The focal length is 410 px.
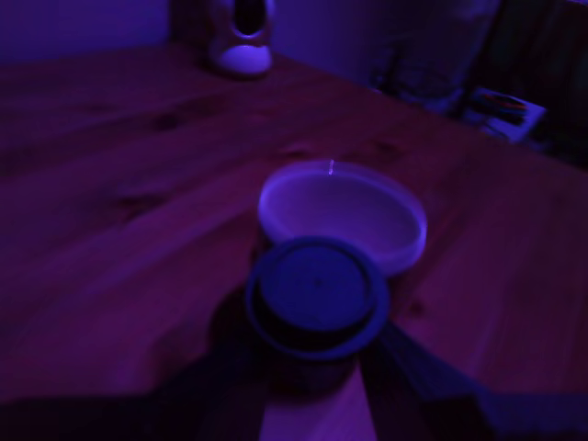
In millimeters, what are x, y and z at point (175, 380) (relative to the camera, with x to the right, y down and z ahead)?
(-24, 31, 83)

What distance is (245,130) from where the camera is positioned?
0.44 metres

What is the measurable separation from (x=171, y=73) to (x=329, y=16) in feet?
1.72

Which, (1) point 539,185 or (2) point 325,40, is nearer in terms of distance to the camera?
(1) point 539,185

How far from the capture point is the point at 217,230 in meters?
0.30

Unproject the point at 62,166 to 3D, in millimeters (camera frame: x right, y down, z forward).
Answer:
(-187, -46, 334)

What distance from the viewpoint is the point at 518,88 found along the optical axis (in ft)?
5.44

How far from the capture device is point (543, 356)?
0.25 metres

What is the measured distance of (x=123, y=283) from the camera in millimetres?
248

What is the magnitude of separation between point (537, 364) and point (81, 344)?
256mm

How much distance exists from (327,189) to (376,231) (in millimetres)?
35

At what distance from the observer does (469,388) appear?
7.8 centimetres

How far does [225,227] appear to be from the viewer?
0.998 feet

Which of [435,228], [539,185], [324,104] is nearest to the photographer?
[435,228]

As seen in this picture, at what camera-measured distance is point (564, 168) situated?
1.575ft

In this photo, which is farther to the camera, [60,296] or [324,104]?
[324,104]

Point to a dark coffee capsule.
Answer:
(316, 291)

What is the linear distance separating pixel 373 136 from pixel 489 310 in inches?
10.06
